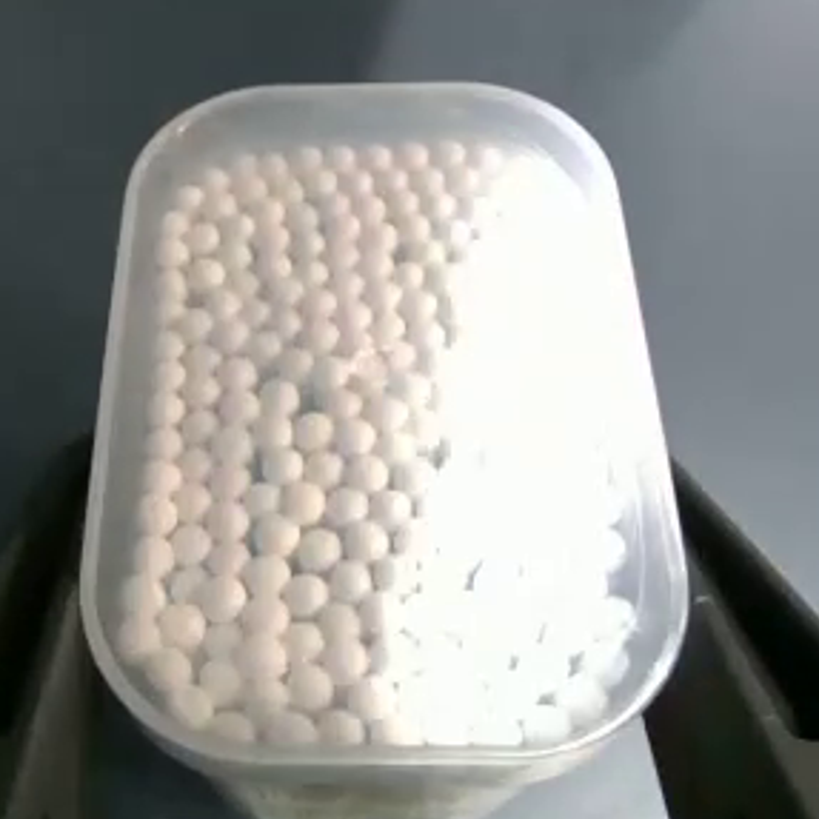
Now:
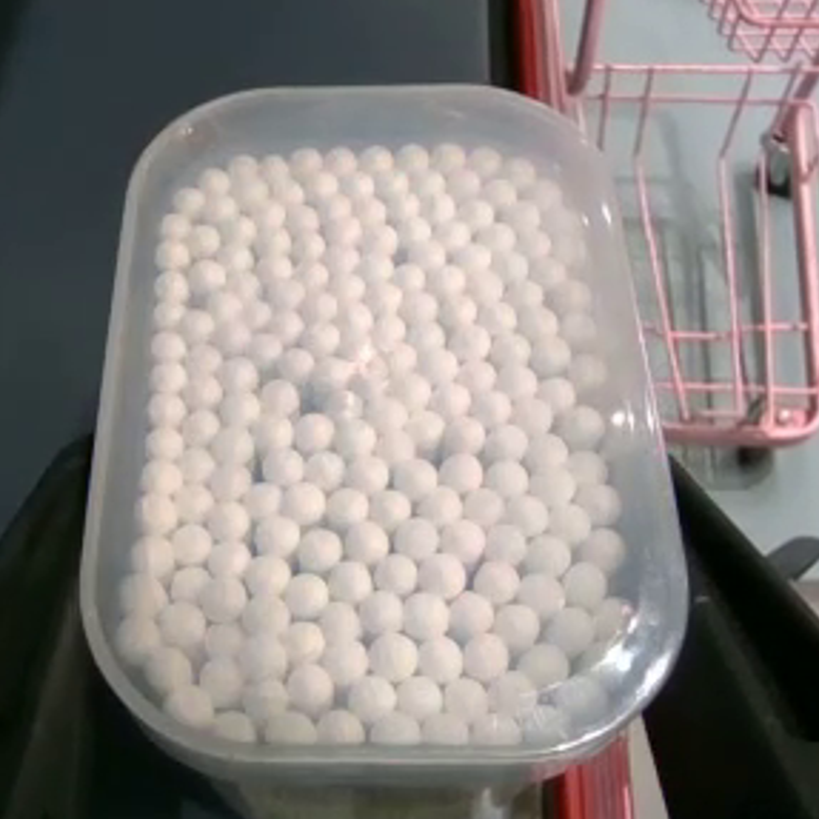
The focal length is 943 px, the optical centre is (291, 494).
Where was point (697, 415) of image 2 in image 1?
hidden
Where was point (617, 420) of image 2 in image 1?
moved
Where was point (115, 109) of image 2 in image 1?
hidden
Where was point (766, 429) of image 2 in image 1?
out of view
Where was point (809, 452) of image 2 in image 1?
out of view
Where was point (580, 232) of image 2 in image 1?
moved
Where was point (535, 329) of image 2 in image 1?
moved
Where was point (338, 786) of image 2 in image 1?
on the gripper
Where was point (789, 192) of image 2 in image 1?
out of view
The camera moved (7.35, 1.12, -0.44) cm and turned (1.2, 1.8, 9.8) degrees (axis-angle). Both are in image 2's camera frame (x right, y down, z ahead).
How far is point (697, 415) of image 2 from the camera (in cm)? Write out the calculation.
In image 1: hidden, so can't triangulate
Depth by eye ≈ 123.8 cm
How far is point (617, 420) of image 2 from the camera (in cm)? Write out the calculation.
In image 1: it moved, so can't triangulate
Depth by eye ≈ 11.0 cm
